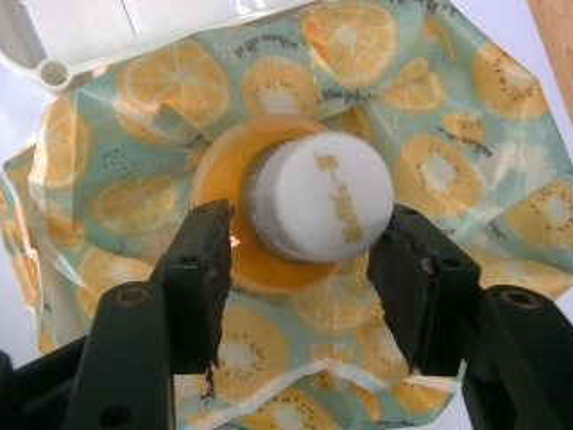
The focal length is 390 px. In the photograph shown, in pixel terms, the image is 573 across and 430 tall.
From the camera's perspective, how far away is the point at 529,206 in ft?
0.68

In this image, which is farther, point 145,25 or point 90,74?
point 145,25

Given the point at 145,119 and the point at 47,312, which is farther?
the point at 47,312

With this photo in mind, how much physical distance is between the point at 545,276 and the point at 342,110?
0.404 feet

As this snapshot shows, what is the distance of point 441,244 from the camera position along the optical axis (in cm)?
8.3

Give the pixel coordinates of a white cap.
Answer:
(321, 196)

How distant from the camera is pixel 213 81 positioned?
0.17 metres

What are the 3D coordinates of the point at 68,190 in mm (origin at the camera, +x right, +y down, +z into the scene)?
(-106, -12, 183)

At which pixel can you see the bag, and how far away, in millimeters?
(466,135), 221 millimeters

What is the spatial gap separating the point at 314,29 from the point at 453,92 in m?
0.09

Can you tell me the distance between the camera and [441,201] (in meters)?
0.21

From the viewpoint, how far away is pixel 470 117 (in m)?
0.22

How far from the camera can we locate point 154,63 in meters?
0.16

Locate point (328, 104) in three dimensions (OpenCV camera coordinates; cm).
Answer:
(2.2, -5.7, 20.4)

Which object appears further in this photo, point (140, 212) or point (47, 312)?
point (140, 212)

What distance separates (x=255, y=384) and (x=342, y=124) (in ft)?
0.49

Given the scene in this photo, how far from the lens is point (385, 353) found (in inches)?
7.44

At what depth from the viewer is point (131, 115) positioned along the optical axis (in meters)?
0.16

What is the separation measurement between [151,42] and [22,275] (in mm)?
156
